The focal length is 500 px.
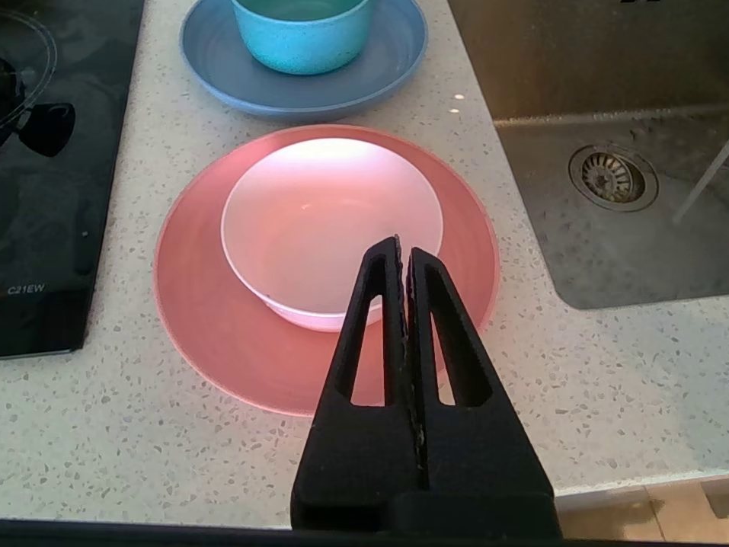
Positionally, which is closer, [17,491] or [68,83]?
[17,491]

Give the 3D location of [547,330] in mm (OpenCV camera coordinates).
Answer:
(109, 34, 298)

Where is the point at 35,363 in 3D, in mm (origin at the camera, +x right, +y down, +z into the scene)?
(-188, 51, 276)

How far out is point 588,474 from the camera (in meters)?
0.255

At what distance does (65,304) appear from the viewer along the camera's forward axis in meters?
0.291

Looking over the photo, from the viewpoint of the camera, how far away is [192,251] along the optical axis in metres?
0.290

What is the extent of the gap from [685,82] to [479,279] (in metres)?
0.632

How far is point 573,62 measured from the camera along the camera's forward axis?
645 mm

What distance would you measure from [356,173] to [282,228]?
0.056 meters

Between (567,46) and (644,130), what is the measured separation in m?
0.190

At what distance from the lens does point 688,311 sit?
1.019 feet

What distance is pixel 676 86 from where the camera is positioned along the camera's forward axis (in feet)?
2.307

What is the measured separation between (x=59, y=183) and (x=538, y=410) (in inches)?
13.44

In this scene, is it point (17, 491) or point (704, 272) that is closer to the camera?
point (17, 491)

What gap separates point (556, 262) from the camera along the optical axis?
589mm

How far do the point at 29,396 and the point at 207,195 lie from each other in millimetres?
152

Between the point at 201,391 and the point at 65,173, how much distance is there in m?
0.194

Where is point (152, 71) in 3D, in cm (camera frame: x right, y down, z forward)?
(-17.3, -16.5, 40.0)

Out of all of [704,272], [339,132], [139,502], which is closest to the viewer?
[139,502]

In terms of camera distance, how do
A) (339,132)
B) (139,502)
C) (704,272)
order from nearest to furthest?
(139,502)
(339,132)
(704,272)

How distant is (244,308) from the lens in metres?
0.279

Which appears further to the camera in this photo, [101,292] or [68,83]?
[68,83]

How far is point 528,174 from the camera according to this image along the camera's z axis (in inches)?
26.21
